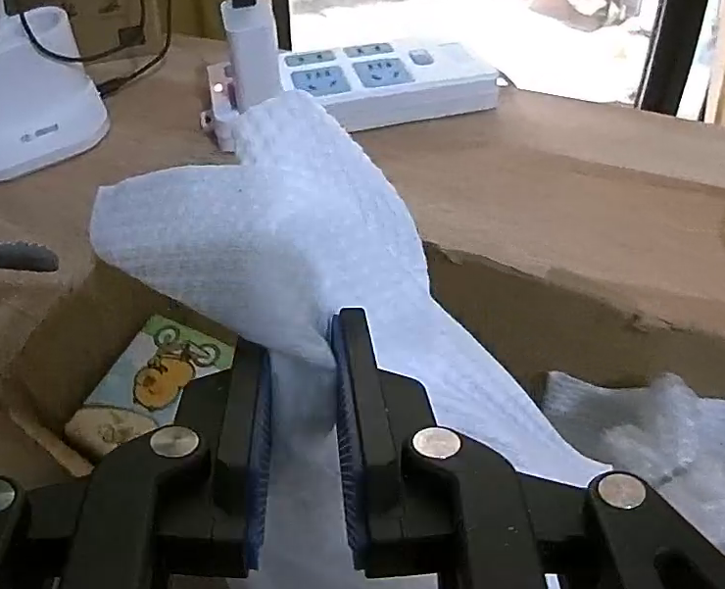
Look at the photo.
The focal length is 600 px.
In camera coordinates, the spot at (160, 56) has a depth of 40.2 centimetres.
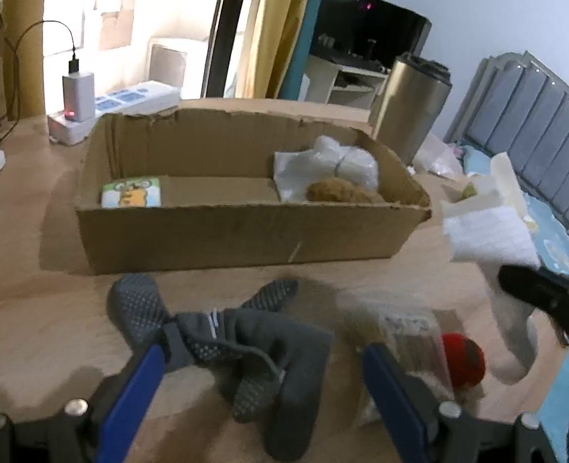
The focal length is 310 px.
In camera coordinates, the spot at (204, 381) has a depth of 15.4 centimetres.
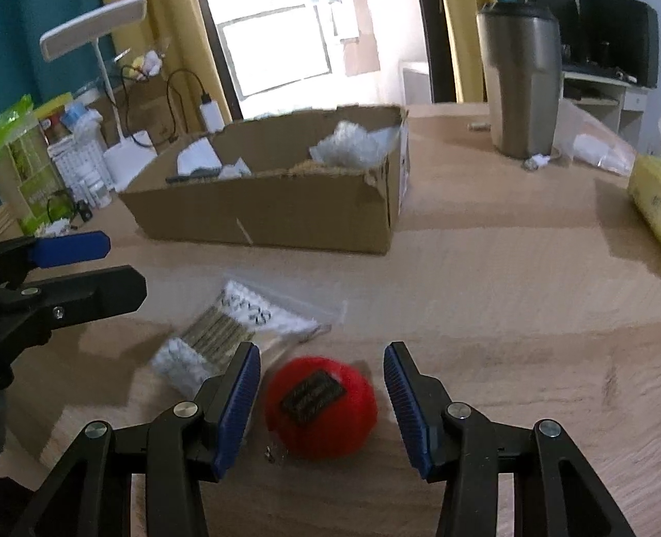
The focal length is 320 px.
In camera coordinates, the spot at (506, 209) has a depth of 22.4 centimetres.
